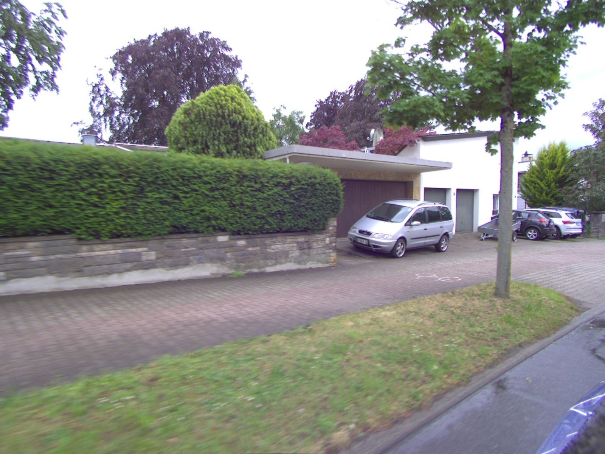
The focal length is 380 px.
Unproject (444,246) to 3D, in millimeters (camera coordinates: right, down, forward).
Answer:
(5185, 691, 14141)

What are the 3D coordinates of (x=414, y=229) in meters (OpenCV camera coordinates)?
(3.65, 0.09, 12.53)

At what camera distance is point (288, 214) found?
345 inches

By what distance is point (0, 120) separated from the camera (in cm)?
1859

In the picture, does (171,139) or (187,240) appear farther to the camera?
(171,139)

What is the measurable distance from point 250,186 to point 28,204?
4.04 meters

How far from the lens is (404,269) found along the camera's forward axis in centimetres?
951

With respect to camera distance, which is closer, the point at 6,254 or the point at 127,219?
the point at 6,254

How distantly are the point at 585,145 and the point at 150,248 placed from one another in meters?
34.1

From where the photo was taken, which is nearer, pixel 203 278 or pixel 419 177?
pixel 203 278

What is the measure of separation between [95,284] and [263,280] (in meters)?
2.99

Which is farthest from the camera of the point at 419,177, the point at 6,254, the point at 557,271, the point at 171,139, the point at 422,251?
the point at 419,177

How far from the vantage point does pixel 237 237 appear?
26.3 ft

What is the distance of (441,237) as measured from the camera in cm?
1398

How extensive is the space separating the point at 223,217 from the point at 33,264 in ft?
11.1

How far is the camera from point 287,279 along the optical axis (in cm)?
756

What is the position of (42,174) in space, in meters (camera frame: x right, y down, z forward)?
(-3.93, -0.76, 5.45)

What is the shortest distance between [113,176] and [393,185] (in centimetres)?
1254

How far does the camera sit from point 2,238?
5251mm

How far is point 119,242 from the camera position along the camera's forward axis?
6.36 m

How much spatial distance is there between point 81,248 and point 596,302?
29.8ft

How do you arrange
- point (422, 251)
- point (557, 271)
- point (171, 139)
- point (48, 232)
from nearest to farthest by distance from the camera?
point (48, 232)
point (557, 271)
point (171, 139)
point (422, 251)

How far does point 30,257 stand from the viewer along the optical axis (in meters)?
5.49
